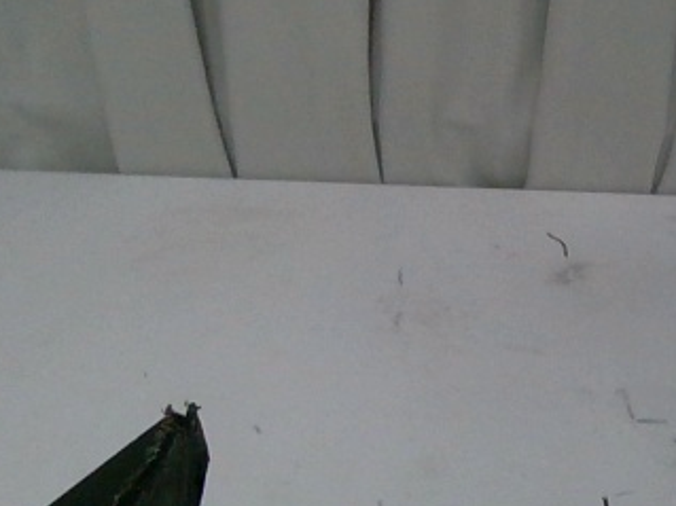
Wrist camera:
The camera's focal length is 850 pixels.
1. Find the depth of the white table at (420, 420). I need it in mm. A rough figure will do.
473
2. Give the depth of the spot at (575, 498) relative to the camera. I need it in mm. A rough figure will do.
417
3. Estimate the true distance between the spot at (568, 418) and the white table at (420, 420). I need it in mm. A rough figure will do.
84
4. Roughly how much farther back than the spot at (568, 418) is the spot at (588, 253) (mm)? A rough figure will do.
147
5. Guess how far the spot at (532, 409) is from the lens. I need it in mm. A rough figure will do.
474
